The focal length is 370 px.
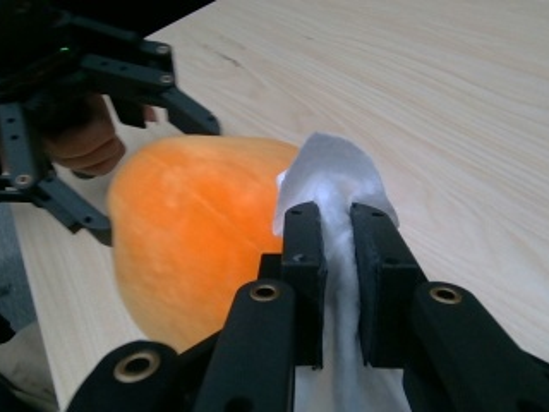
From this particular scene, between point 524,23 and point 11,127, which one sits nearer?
point 11,127

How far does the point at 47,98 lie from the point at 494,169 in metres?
0.269

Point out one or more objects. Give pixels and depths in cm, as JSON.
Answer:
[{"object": "toy", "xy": [193, 241], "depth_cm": 10.7}, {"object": "wipe", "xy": [331, 172], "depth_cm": 12.2}]

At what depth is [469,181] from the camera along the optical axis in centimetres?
23.8

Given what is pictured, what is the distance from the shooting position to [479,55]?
0.318m

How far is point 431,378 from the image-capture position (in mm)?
60

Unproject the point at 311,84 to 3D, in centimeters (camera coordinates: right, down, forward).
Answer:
(3.6, -11.5, 35.3)

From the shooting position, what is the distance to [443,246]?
0.698 feet

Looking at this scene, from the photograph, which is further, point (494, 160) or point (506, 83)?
point (506, 83)

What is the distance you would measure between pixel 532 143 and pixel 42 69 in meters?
0.299

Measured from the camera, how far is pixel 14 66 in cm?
19.3

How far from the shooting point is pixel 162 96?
20.0 centimetres

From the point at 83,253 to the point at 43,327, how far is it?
0.186 ft

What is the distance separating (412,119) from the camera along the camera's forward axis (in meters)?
0.288

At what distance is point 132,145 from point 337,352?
1.092ft

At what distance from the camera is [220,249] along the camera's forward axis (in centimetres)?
10.5

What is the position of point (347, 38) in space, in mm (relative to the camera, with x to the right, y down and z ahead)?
(78, -178, 392)
